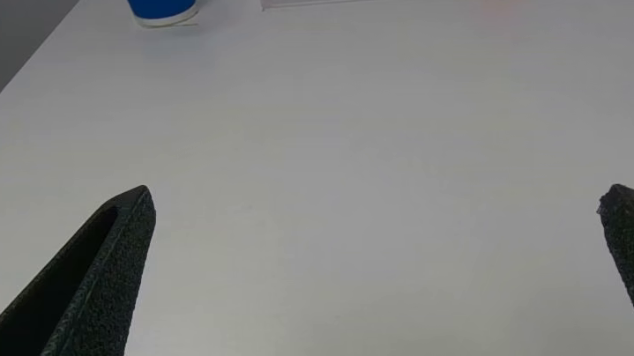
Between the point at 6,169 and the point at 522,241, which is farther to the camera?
the point at 6,169

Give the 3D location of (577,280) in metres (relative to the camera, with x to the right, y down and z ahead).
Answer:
(0.121, 0.048, 0.258)

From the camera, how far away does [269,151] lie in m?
0.365

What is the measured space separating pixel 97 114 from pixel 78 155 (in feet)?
0.169

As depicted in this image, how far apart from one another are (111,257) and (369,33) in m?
0.417

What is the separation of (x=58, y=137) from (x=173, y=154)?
0.096 m

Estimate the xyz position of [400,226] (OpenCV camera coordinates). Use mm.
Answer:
(45, 26, 300)

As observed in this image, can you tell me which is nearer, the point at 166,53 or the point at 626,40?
the point at 626,40

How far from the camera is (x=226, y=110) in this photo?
41.0cm

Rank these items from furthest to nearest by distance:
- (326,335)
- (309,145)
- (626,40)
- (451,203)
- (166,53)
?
1. (166,53)
2. (626,40)
3. (309,145)
4. (451,203)
5. (326,335)

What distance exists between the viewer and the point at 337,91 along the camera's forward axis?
0.414 m

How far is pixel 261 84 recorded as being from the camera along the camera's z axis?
1.428 feet

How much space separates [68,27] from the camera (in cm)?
56.8

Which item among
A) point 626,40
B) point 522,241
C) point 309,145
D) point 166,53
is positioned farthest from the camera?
point 166,53

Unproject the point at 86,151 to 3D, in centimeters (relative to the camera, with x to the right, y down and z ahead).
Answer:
(-15.5, -1.8, 38.9)

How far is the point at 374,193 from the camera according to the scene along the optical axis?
0.322 m

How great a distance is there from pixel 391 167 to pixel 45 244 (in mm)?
201

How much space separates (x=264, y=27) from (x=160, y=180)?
8.44 inches

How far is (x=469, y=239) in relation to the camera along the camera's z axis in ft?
0.939

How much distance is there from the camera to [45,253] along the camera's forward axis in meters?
0.313

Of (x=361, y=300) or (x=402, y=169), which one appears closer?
(x=361, y=300)

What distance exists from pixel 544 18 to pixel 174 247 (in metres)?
0.355

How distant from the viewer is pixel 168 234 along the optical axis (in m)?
0.314
